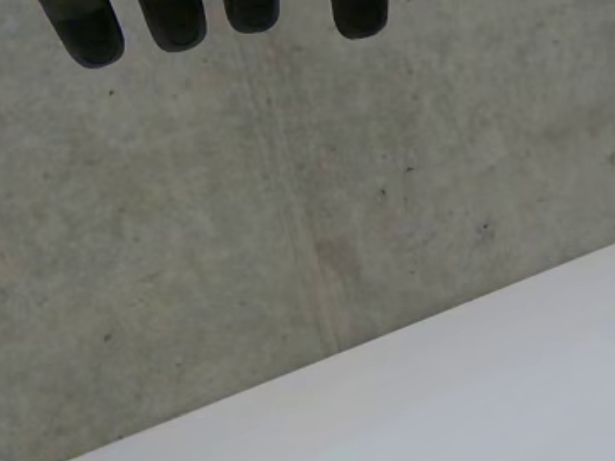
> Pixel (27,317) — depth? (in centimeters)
approx. 62.4 centimeters
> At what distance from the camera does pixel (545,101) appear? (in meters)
approx. 0.758 meters
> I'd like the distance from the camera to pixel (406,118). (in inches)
approx. 28.0 inches
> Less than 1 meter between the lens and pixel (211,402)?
yes
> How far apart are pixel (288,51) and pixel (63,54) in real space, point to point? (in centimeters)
approx. 20.7 centimeters
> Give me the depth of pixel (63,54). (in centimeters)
approx. 60.9 centimeters
